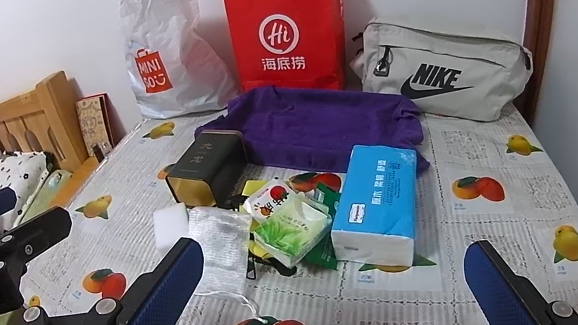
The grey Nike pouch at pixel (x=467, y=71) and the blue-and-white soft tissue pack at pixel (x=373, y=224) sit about 39.3 cm from each other.
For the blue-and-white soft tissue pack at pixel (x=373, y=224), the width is 8.4 cm.
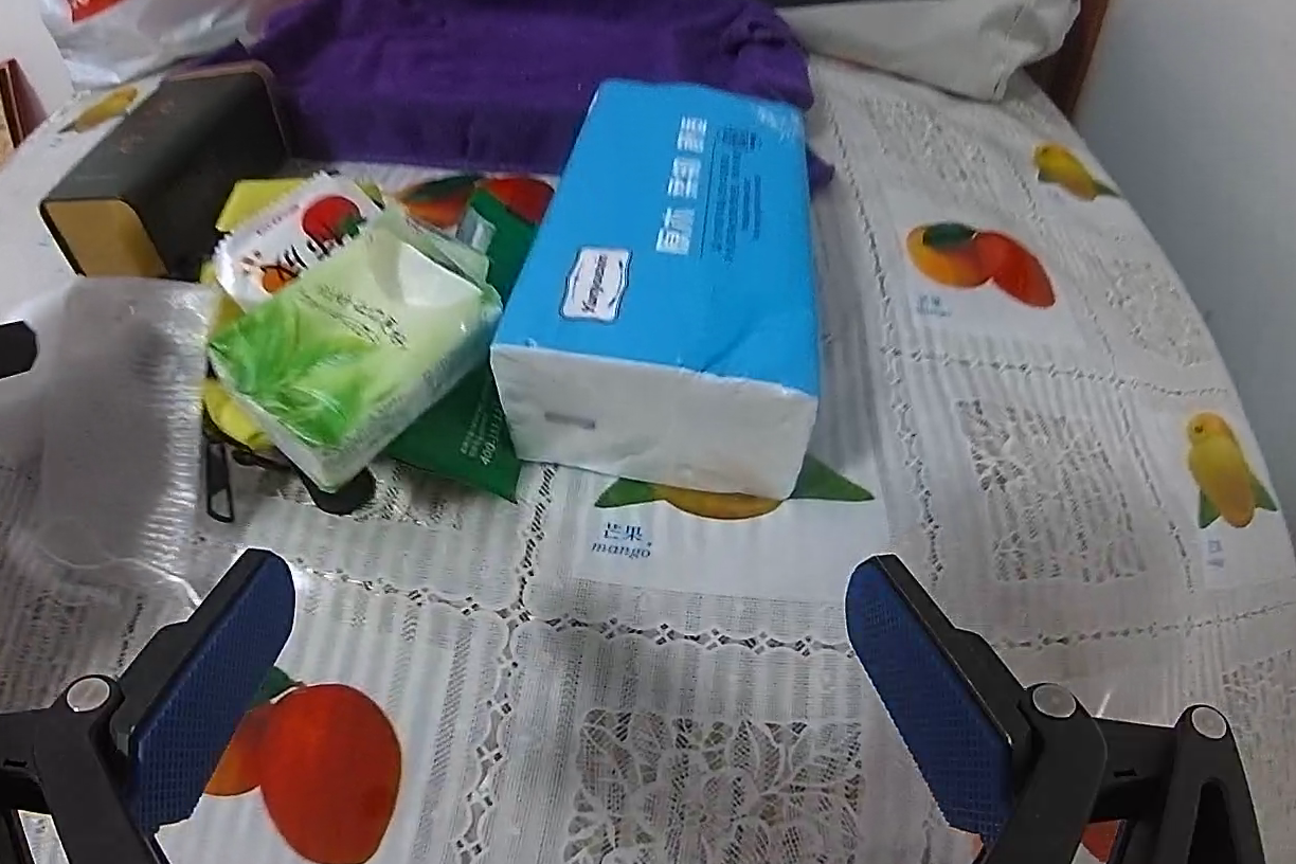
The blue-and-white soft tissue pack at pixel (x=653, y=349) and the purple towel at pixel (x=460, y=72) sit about 30.1 cm from each other.
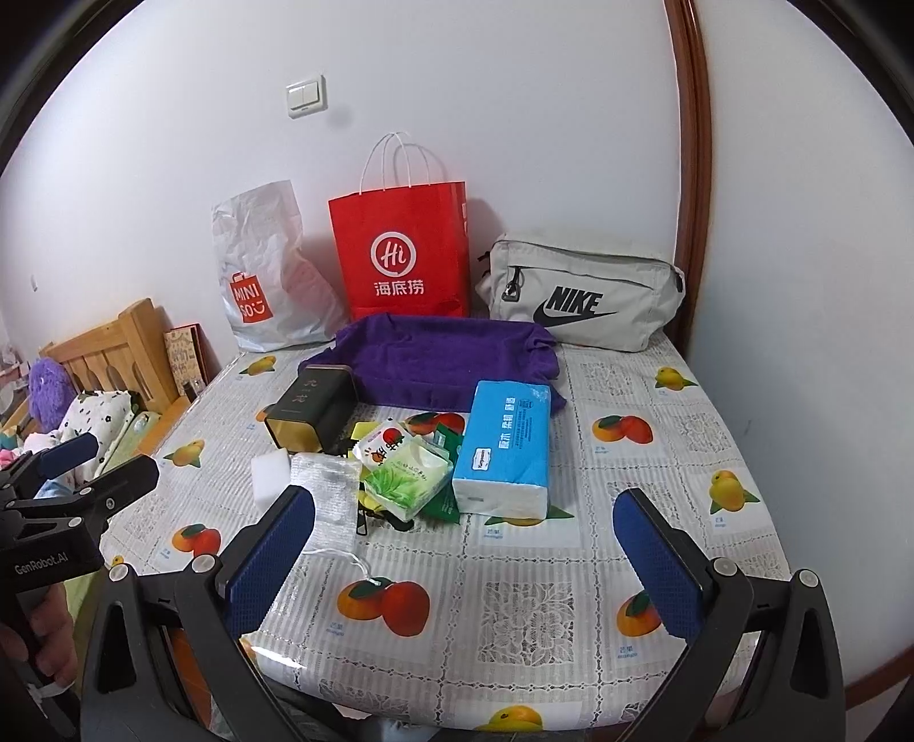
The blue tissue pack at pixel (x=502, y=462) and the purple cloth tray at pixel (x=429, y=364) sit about 28.3 cm from each other.
